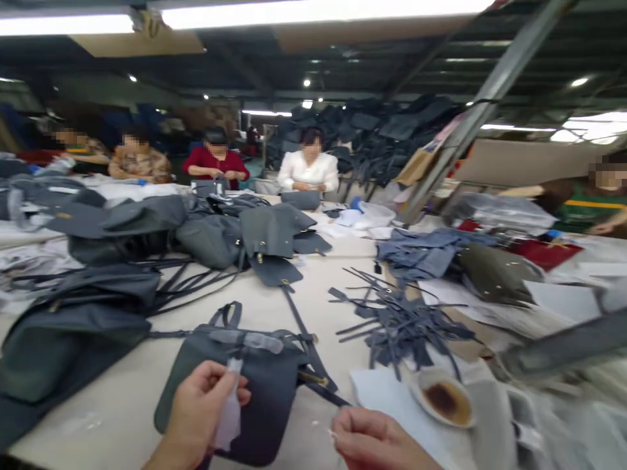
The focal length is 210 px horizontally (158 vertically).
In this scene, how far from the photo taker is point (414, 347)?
62.8cm

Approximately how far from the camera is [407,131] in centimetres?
201.1

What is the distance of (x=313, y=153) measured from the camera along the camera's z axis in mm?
1493

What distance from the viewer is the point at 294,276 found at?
0.801 metres

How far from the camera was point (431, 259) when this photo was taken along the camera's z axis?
3.208ft

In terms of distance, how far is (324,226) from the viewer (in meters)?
1.232

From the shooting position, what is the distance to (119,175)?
4.487ft

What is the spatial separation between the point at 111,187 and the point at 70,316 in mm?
1471

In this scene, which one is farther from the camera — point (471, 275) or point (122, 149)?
point (122, 149)

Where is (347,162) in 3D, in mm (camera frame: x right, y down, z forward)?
(335, -1017, 2291)

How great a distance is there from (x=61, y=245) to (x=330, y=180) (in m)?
1.671

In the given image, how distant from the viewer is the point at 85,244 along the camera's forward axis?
55.6 centimetres

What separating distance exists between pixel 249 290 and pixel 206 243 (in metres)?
0.280

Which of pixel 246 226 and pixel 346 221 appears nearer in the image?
pixel 246 226

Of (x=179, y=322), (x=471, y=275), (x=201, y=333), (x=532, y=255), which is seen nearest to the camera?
(x=201, y=333)

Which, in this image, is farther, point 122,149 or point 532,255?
point 122,149

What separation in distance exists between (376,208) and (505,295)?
77.7 centimetres

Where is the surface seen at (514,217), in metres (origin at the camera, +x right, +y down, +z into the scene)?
(1.124, -0.136, 1.479)

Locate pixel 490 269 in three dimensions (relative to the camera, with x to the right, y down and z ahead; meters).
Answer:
(0.598, 0.161, 0.878)

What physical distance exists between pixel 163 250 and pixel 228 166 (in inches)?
48.63

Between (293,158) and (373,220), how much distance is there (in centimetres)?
86.0

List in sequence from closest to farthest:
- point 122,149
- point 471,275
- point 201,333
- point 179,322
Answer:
1. point 201,333
2. point 179,322
3. point 471,275
4. point 122,149

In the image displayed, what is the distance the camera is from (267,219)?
76.5 cm
